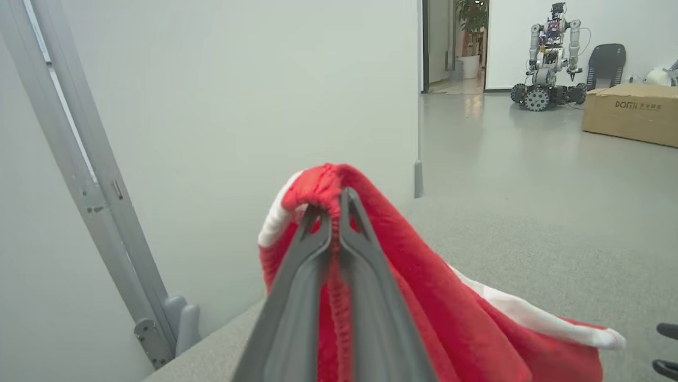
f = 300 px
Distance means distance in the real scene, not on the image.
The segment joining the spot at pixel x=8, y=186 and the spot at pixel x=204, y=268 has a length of 36 centimetres.
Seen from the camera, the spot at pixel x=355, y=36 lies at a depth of 81 centimetres.
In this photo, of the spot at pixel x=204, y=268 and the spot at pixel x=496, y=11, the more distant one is the spot at pixel x=496, y=11.
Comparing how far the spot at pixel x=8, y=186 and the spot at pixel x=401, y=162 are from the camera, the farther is the spot at pixel x=401, y=162.
